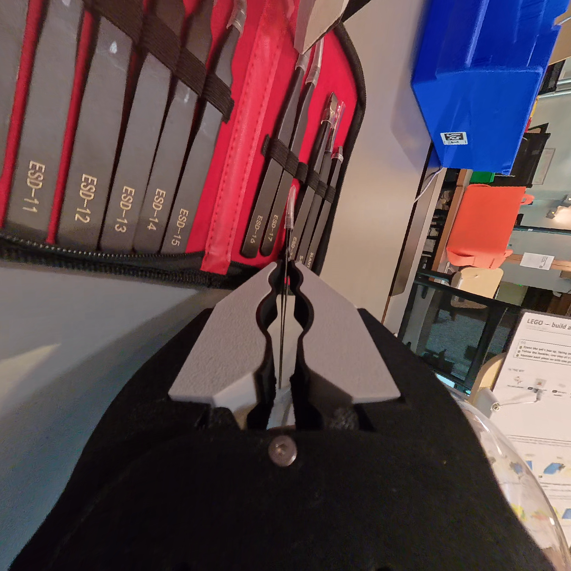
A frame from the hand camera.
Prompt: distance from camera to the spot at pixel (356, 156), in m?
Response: The range from the camera to the spot at pixel (356, 156) is 0.21 metres.

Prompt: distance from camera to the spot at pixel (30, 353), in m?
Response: The range from the camera to the spot at pixel (30, 353) is 0.08 metres.

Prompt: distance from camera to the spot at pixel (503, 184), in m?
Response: The range from the camera to the spot at pixel (503, 184) is 2.08 metres.

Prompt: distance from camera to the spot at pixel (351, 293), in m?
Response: The range from the camera to the spot at pixel (351, 293) is 0.28 metres.

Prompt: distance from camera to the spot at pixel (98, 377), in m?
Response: The range from the camera to the spot at pixel (98, 377) is 0.10 metres.

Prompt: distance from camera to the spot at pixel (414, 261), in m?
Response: The range from the camera to the spot at pixel (414, 261) is 0.50 metres.

